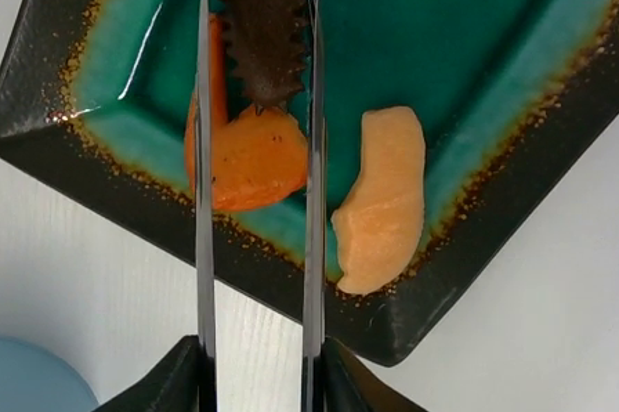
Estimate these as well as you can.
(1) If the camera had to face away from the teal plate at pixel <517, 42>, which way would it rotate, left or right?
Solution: left
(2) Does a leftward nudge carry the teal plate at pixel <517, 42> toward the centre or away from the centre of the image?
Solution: toward the centre
